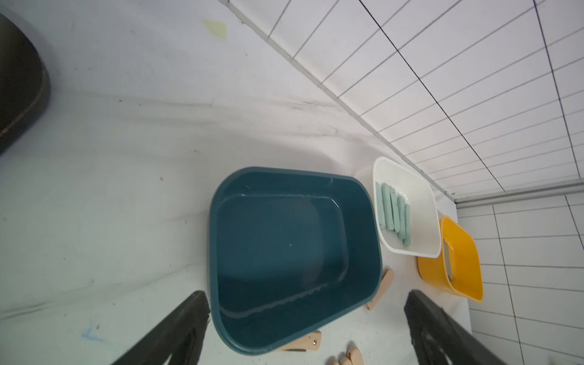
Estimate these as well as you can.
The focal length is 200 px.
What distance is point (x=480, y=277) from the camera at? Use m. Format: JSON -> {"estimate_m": 0.575}
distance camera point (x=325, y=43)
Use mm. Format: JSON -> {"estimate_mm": 382}
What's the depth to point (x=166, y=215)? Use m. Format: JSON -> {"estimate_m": 0.215}
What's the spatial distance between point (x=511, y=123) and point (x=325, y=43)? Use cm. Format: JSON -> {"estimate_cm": 45.3}
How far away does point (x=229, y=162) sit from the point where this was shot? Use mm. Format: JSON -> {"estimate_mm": 268}
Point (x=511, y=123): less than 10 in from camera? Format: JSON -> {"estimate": false}
